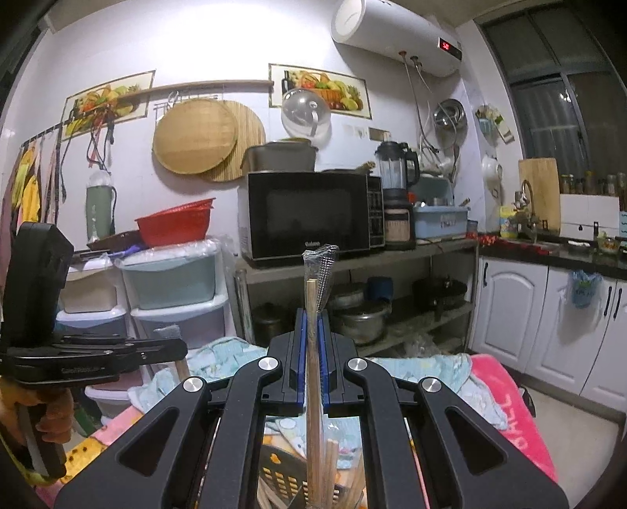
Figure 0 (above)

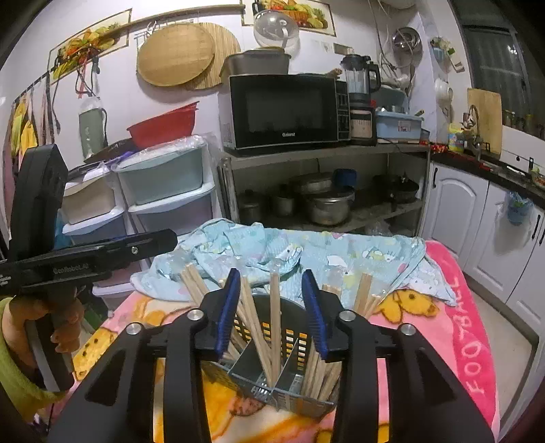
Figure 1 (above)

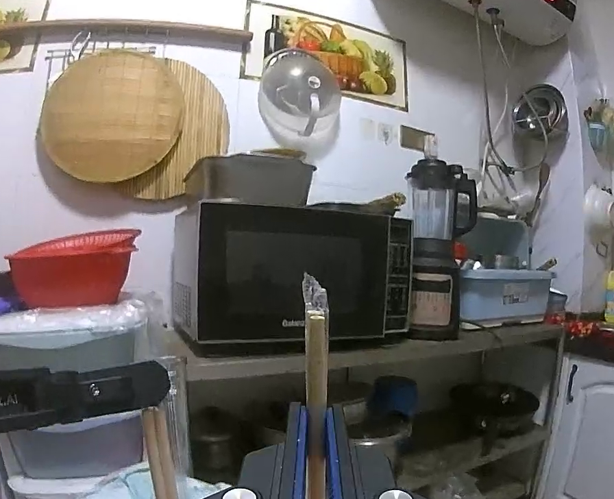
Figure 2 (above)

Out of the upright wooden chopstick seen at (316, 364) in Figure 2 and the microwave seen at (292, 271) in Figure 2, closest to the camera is the upright wooden chopstick.
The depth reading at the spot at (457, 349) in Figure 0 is 111.5 cm.
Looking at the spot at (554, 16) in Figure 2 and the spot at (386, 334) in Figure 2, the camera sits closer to the spot at (386, 334) in Figure 2.
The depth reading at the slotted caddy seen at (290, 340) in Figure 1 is 21.8 cm.
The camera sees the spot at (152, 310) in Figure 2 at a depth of 73.7 cm.
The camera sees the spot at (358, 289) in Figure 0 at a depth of 95.8 cm.
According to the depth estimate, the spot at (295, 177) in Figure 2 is 81.7 cm from the camera.
